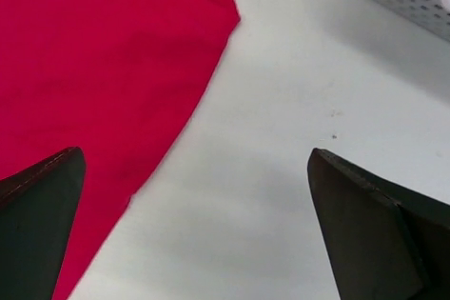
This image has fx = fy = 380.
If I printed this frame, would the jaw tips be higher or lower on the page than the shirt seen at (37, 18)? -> lower
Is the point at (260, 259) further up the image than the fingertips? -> no
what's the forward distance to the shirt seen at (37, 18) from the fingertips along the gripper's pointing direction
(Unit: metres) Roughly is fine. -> roughly 0.12 m
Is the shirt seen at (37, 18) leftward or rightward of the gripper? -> left
